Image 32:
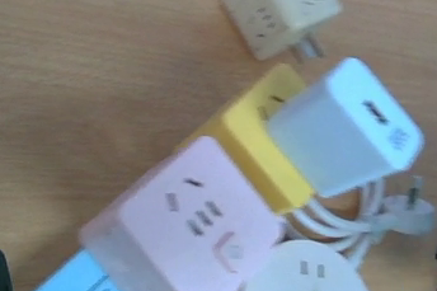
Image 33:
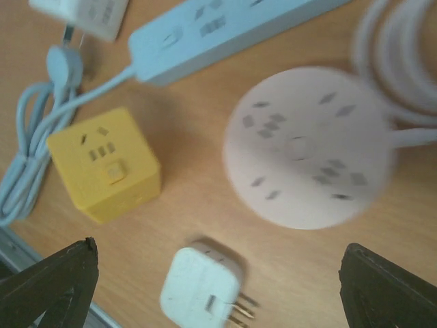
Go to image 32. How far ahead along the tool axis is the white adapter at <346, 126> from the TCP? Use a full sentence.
The axial distance from the jaws to the white adapter at <346, 126> is 11.3cm.
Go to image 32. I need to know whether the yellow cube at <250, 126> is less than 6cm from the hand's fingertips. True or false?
False
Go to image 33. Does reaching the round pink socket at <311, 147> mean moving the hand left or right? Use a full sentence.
Relative to the end effector, the round pink socket at <311, 147> falls on the right.
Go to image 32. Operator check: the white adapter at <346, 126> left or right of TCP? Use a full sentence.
The lateral correction needed for the white adapter at <346, 126> is to the right.
